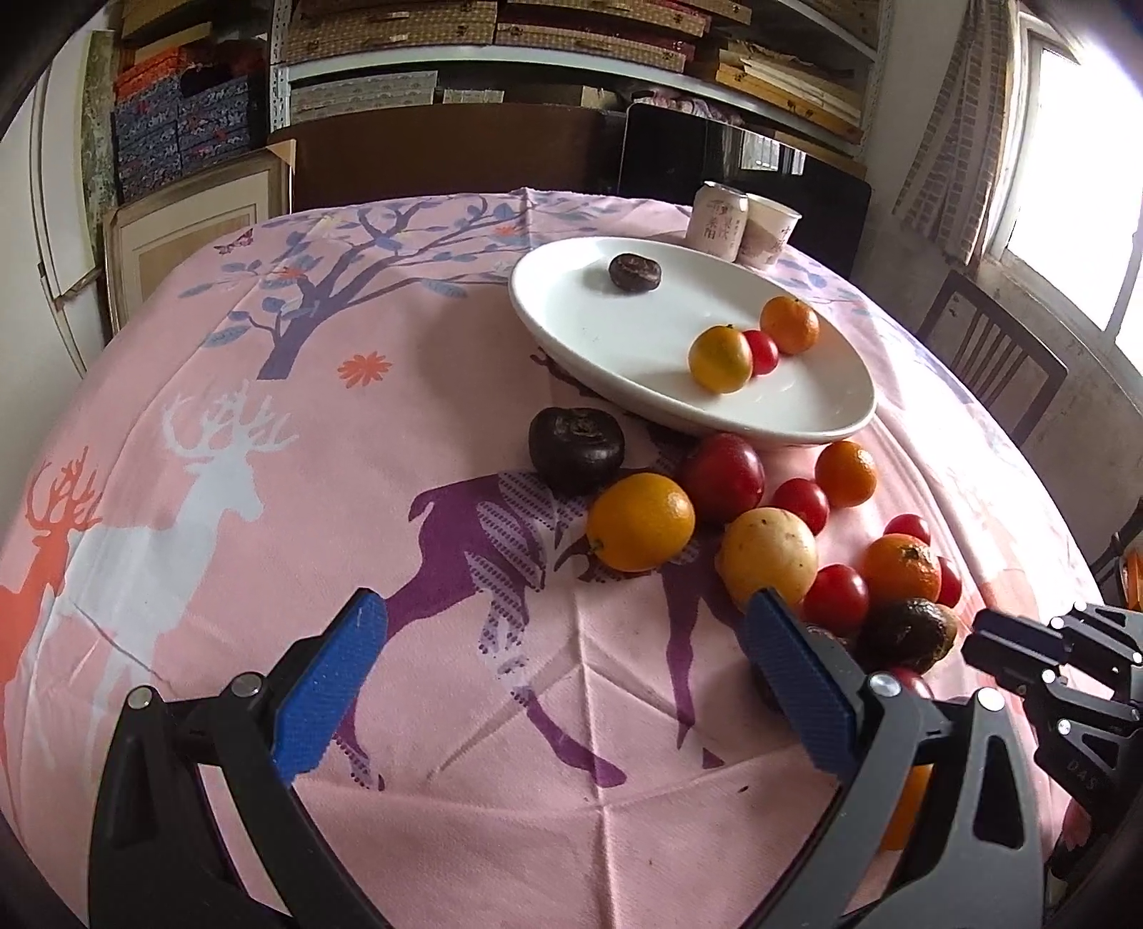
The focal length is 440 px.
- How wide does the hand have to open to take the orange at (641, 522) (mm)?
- It's about 41 mm across.
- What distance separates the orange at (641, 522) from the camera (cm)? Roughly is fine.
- Looks like 15 cm.
